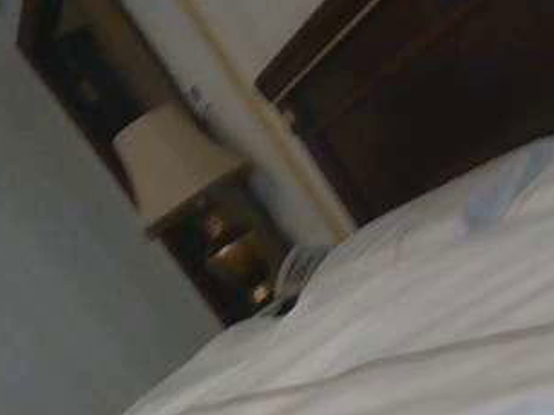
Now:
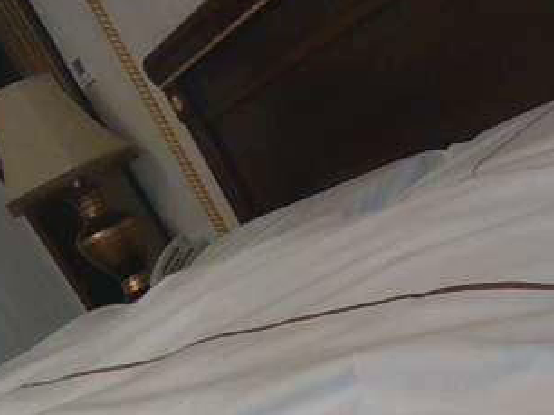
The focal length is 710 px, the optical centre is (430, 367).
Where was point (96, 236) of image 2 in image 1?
[223, 252]
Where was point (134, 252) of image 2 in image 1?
[257, 266]
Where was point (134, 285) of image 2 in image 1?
[260, 294]
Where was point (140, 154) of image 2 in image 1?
[256, 169]
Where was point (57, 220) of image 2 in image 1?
[187, 240]
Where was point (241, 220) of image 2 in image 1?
[359, 223]
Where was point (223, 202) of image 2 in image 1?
[339, 207]
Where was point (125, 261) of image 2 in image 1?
[250, 274]
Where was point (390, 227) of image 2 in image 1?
[538, 247]
